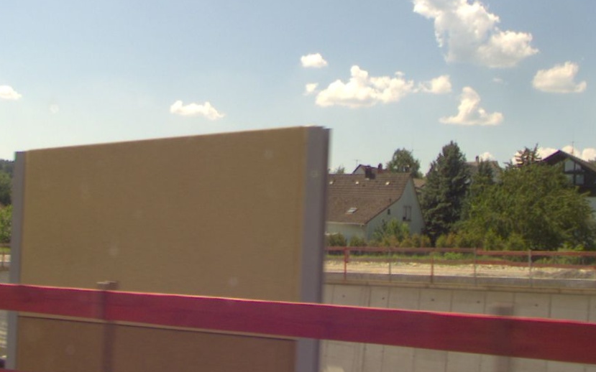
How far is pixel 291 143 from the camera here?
28.3 feet

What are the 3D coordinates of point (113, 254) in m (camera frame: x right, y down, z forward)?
(-2.60, 0.93, 9.68)

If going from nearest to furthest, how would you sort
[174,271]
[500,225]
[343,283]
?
[174,271]
[343,283]
[500,225]

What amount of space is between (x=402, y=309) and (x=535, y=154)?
147ft

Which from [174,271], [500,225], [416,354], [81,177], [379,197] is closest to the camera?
[174,271]

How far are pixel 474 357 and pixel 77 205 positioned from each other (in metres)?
22.0

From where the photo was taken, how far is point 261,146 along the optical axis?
8813 millimetres

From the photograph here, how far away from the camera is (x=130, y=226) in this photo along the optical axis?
378 inches

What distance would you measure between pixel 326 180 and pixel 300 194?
370 millimetres

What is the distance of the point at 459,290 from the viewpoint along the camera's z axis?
2951 cm

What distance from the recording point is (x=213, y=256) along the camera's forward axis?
29.6ft

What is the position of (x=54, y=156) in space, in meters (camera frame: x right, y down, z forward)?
(-3.66, -0.44, 10.28)

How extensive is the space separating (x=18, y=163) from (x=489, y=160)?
6509cm

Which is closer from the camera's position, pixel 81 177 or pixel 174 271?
pixel 174 271

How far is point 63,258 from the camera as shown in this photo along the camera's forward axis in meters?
10.1

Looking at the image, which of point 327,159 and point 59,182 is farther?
point 59,182

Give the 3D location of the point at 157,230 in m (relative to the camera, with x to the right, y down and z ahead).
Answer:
(-1.92, 0.59, 9.40)

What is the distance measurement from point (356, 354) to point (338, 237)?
86.7 ft

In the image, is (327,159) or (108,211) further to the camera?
(108,211)

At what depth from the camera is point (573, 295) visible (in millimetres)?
27868

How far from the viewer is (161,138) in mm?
9458

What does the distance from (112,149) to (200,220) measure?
70.4 inches

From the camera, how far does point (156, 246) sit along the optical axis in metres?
9.40
